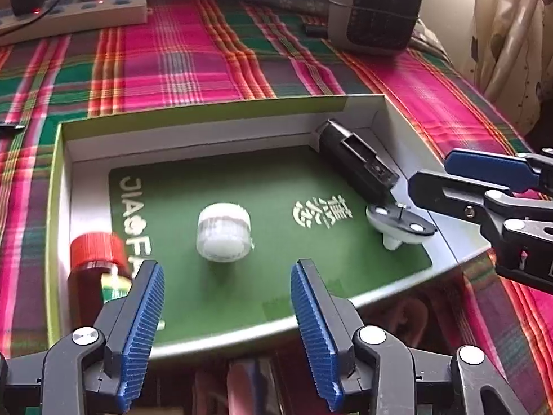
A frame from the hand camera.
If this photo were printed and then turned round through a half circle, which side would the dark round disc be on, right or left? Left
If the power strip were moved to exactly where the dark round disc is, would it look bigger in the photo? Yes
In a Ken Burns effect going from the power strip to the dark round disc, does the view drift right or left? Right
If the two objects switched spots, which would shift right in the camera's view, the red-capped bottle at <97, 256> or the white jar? The red-capped bottle
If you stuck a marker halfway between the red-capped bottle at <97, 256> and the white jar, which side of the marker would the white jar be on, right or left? Right
